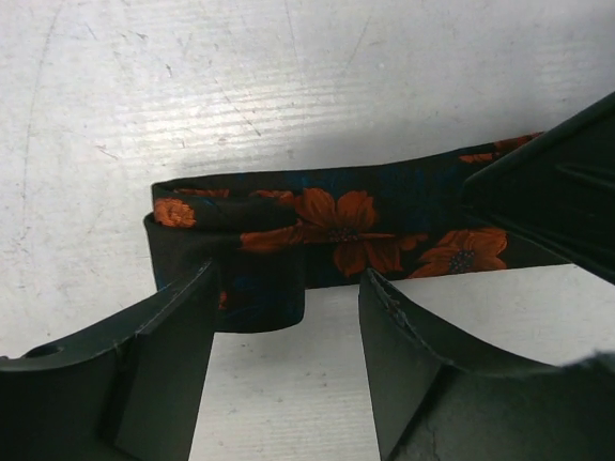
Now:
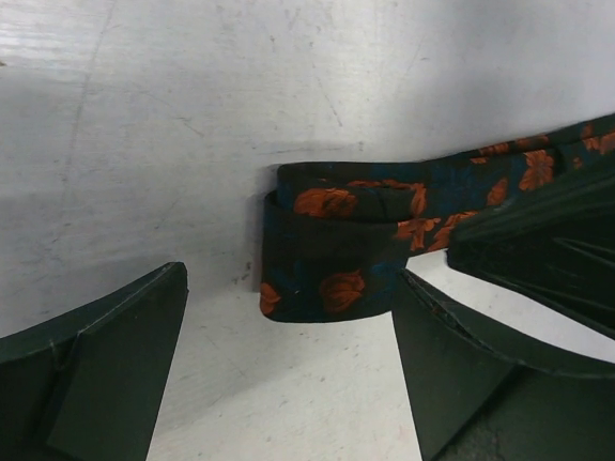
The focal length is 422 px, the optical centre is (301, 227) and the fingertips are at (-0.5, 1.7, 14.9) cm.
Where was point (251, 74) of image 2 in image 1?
[152, 101]
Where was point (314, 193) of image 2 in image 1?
[159, 203]
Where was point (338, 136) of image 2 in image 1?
[258, 146]
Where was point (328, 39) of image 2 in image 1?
[229, 52]
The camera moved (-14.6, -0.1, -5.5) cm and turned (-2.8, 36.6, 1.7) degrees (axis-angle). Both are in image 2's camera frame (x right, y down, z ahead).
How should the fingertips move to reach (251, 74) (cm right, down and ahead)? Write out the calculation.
Match in image 1: (152, 101)
Lens distortion: small
With the camera's turn undone = (152, 101) rotated by (2.8, -36.6, -1.7) degrees = (-347, -7)
Parallax in x = -347 - 251 = -598 px
Pixels from centre = -347 - 301 = -648 px
Depth = (focal length · move right - pixels from centre · move ahead) / parallax = (422 · (-14.6) - (-648) · (-5.5)) / (-598) = (-6161.2 - 3564) / (-598) = -9725.2 / (-598) = 16.3 cm
Right of the camera = (x - centre x) · depth / focal length = (251 - 301) · 16.3 / 422 = -1.9 cm
Down from the camera = (y - centre y) · depth / focal length = (74 - 227) · 16.3 / 422 = -5.9 cm
Offset = (right, down, depth) - fingertips = (-1.9, -5.9, 16.3) - (-0.5, 1.7, 14.9) = (-1.4, -7.6, 1.4) cm
Would closing now pinch that exact spot? no
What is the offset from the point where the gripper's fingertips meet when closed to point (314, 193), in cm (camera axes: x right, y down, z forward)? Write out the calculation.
Match in image 1: (159, 203)
Lens distortion: small
With the camera's turn undone = (159, 203) rotated by (2.8, -36.6, -1.7) degrees = (-311, 171)
Parallax in x = -311 - 314 = -625 px
Pixels from centre = -311 - 301 = -612 px
Depth = (focal length · move right - pixels from centre · move ahead) / parallax = (422 · (-14.6) - (-612) · (-5.5)) / (-625) = (-6161.2 - 3366) / (-625) = -9527.2 / (-625) = 15.2 cm
Right of the camera = (x - centre x) · depth / focal length = (314 - 301) · 15.2 / 422 = 0.5 cm
Down from the camera = (y - centre y) · depth / focal length = (193 - 227) · 15.2 / 422 = -1.2 cm
Offset = (right, down, depth) - fingertips = (0.5, -1.2, 15.2) - (-0.5, 1.7, 14.9) = (1.0, -2.9, 0.3) cm
Would closing now pinch that exact spot? no
